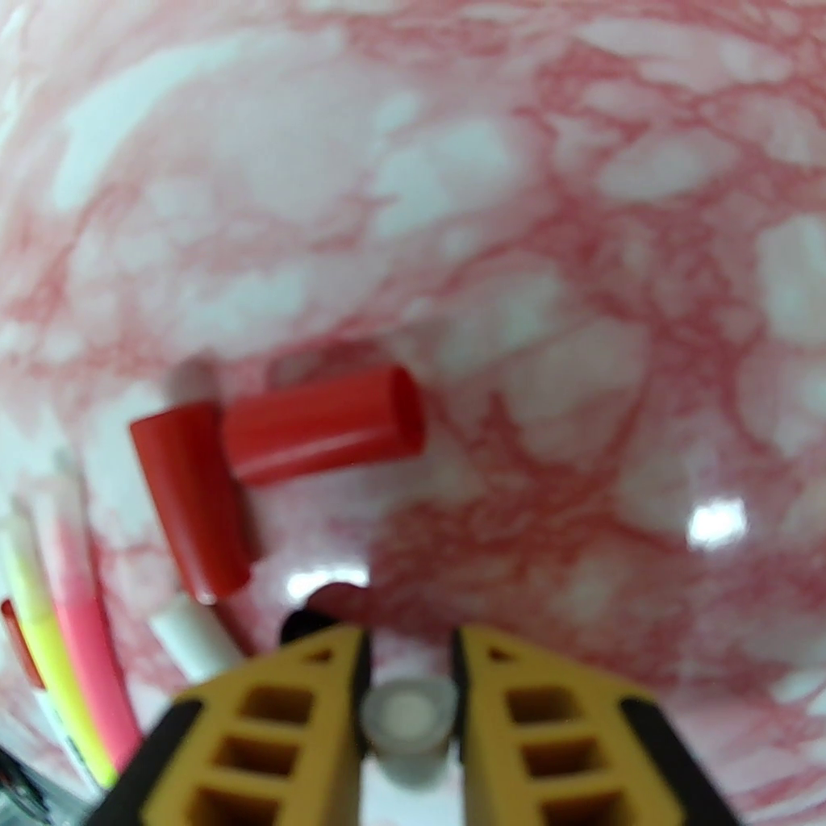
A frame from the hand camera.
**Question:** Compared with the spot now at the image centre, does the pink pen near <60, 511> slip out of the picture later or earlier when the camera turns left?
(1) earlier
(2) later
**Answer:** 2

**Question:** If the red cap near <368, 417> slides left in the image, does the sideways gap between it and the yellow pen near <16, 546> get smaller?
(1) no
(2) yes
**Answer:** 2

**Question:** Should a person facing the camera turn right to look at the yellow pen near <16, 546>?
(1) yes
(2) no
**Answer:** 1

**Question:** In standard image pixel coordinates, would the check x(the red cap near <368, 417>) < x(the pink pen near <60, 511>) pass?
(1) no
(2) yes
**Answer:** 1

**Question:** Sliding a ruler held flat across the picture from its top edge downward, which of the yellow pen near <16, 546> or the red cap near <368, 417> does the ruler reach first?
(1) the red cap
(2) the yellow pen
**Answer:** 1

